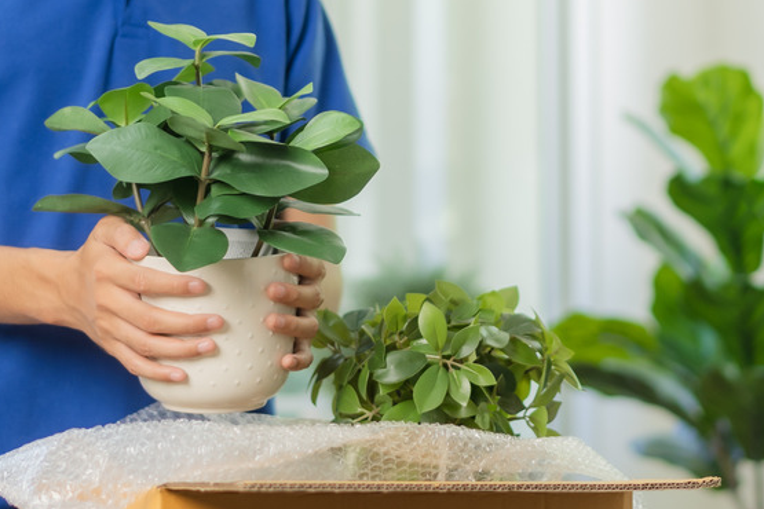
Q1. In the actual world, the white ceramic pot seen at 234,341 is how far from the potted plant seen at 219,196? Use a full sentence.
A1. The estimated distance from the potted plant seen at 219,196 to the white ceramic pot seen at 234,341 is 118 millimeters.

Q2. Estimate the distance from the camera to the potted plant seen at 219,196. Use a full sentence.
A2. From the viewpoint of this photo, the potted plant seen at 219,196 is 1117 millimeters away.

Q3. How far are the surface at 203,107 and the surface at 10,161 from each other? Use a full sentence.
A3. The surface at 10,161 lies at a distance from the surface at 203,107 of about 418 millimeters.

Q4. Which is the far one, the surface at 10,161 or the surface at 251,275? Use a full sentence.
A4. Of the surface at 10,161 and the surface at 251,275, the one with the larger depth is the surface at 10,161.

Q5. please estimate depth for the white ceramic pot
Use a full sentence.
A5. From the lens, the white ceramic pot is about 1159 millimeters away.

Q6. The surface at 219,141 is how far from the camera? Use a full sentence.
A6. The photo places the surface at 219,141 at a depth of 1107 millimeters.

